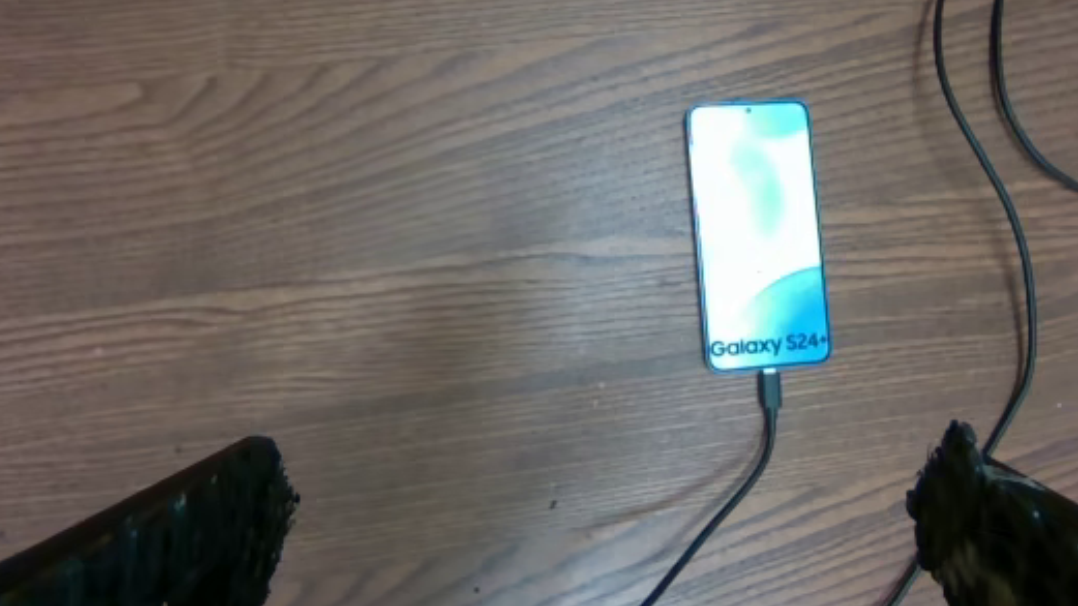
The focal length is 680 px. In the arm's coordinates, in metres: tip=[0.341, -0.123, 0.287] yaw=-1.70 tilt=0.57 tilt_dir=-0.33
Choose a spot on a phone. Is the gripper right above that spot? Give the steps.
Phone: at (750, 137)
Going straight down, the gripper lands at: (548, 351)
Offset right in the picture ≈ 0.116 m
Offset up in the picture ≈ 0.127 m
Picture right, in the arm's axes = (cos(yaw), sin(yaw)) = (cos(-1.70), sin(-1.70)) = (-0.129, -0.992)
Picture up, in the arm's axes = (-sin(yaw), cos(yaw)) = (0.992, -0.129)
Move = offset right × picture right + offset up × picture up = 0.116 × (-0.129, -0.992) + 0.127 × (0.992, -0.129) = (0.111, -0.131) m
New position = tip + move = (0.341, -0.123) + (0.111, -0.131) = (0.452, -0.254) m
Length of the move = √(0.111² + (-0.131)²) = 0.172 m
Lined up (within 0.02 m)? 0.172 ≥ 0.02, so no
